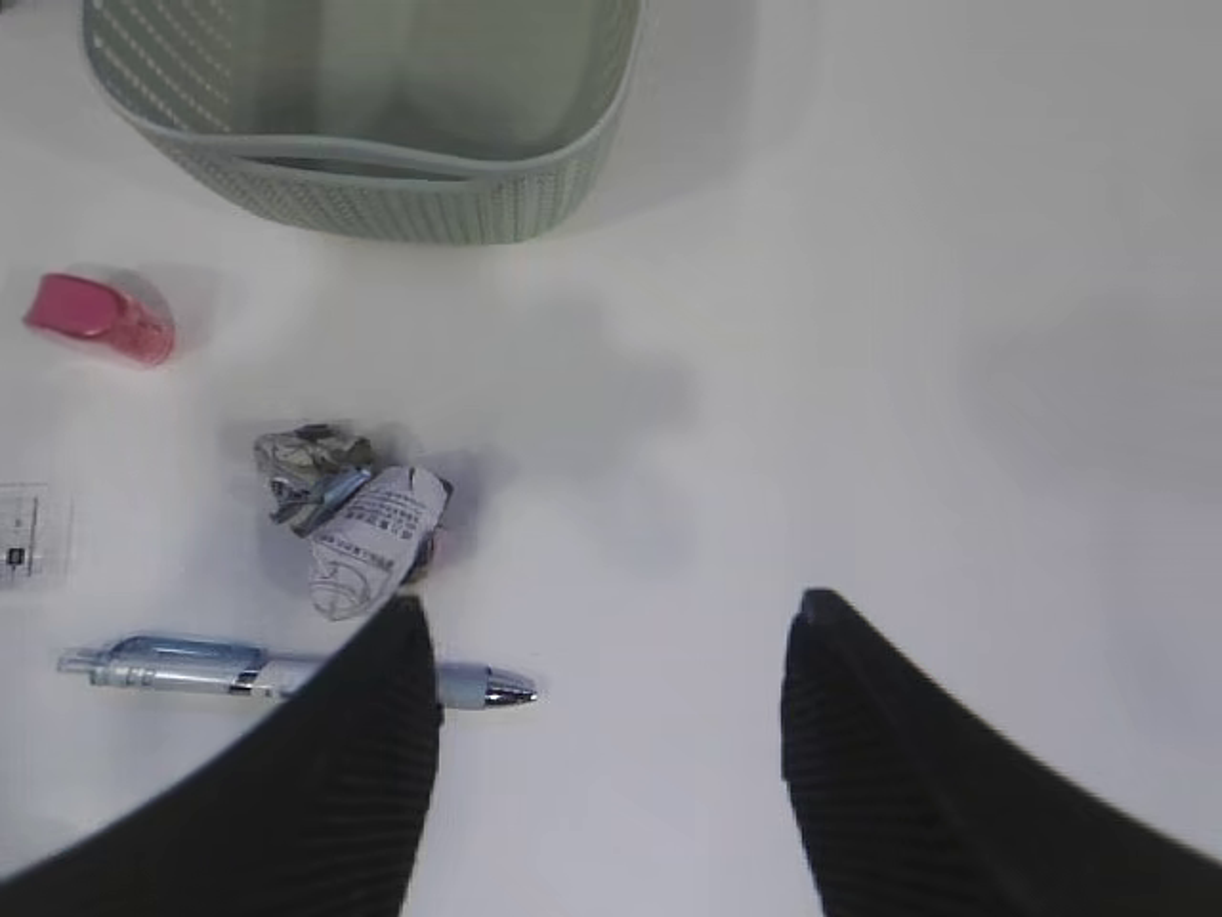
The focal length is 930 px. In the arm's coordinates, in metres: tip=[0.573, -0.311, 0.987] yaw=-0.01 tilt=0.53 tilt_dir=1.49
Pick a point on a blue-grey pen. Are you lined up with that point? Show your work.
Blue-grey pen: pixel (146, 660)
Going straight down, the gripper lands at: (572, 556)
Offset right in the picture: about -0.135 m
Offset up in the picture: about -0.030 m
Picture right, in the arm's axes = (cos(yaw), sin(yaw)) = (cos(-0.01), sin(-0.01)) = (1.000, -0.010)
Picture up, in the arm's axes = (-sin(yaw), cos(yaw)) = (0.010, 1.000)
Move = offset right * picture right + offset up * picture up = -0.135 * (1.000, -0.010) + (-0.030) * (0.010, 1.000) = (-0.135, -0.029) m
New position = tip + move = (0.573, -0.311) + (-0.135, -0.029) = (0.438, -0.340) m
Distance to move = sqrt((-0.135)^2 + (-0.029)^2) = 0.138 m
Lined up (within 0.02 m)? 0.138 >= 0.02, so no
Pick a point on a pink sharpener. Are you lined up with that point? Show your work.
Pink sharpener: pixel (73, 306)
Going straight down, the gripper lands at: (572, 556)
Offset right in the picture: about -0.154 m
Offset up in the picture: about 0.078 m
Picture right, in the arm's axes = (cos(yaw), sin(yaw)) = (cos(-0.01), sin(-0.01)) = (1.000, -0.010)
Picture up, in the arm's axes = (-sin(yaw), cos(yaw)) = (0.010, 1.000)
Move = offset right * picture right + offset up * picture up = -0.154 * (1.000, -0.010) + 0.078 * (0.010, 1.000) = (-0.153, 0.080) m
New position = tip + move = (0.573, -0.311) + (-0.153, 0.080) = (0.420, -0.231) m
Distance to move = sqrt((-0.153)^2 + 0.080^2) = 0.173 m
Lined up (within 0.02 m)? 0.173 >= 0.02, so no
